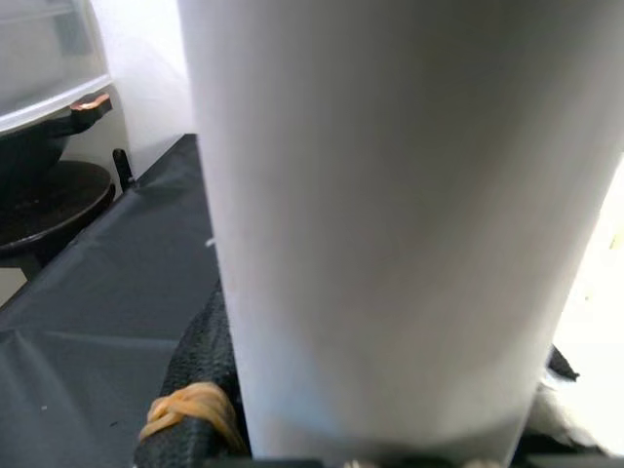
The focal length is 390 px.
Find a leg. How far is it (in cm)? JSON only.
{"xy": [391, 224], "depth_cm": 4.6}
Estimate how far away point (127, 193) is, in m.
0.477
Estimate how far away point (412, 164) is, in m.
0.043
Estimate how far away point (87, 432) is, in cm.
23.0
